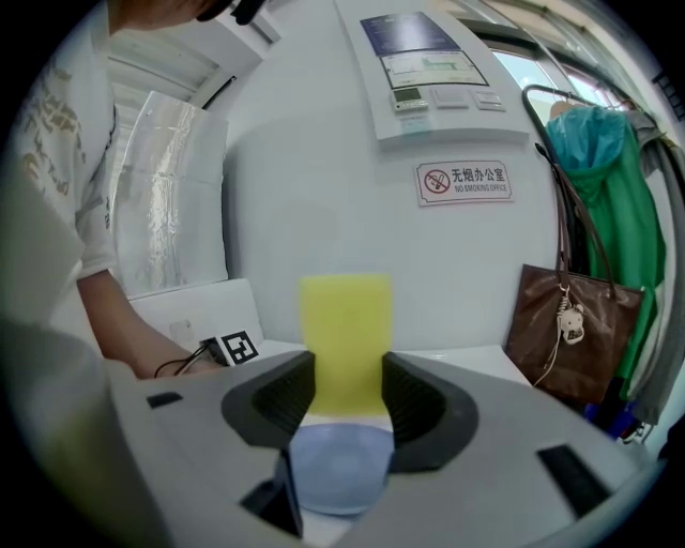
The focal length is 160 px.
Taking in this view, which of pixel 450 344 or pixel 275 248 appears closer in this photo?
pixel 450 344

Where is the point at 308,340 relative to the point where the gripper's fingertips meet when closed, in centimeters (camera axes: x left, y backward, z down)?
(1.9, 0.4, -0.7)

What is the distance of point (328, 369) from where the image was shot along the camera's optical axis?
10.0cm

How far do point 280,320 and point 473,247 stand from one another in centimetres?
60.8

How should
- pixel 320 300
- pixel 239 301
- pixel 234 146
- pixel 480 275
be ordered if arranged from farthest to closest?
pixel 234 146, pixel 239 301, pixel 480 275, pixel 320 300

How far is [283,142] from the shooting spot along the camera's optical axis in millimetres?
460

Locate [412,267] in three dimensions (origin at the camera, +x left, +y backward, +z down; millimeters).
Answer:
(-159, -380, -15)

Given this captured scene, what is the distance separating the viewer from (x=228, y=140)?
1.828ft

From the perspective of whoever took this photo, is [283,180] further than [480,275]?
Yes

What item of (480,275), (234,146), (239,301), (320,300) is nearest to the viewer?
(320,300)

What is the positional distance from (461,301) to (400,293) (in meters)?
0.154

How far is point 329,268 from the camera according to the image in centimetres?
45.1

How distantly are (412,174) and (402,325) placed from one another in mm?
390

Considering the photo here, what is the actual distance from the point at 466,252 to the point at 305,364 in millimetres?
406

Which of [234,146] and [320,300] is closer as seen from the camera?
[320,300]

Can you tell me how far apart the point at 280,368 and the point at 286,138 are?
67.8 centimetres

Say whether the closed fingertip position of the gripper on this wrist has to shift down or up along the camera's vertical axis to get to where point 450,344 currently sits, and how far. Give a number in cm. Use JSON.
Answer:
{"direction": "down", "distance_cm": 13.0}

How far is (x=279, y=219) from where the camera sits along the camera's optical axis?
1.604 ft

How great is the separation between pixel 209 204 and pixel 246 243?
192 millimetres

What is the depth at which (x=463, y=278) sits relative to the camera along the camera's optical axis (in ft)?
1.115

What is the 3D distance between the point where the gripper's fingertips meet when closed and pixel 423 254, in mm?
339

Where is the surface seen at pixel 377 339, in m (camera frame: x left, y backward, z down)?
(-0.019, -0.102, 0.044)

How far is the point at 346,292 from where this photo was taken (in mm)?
105

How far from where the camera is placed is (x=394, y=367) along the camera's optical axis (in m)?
0.089

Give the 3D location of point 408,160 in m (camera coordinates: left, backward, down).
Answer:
(-0.156, -0.354, -0.293)

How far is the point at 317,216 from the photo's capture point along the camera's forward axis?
0.448 m

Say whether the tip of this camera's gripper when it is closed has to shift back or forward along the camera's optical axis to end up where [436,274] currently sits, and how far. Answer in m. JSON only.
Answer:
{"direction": "forward", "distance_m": 0.256}
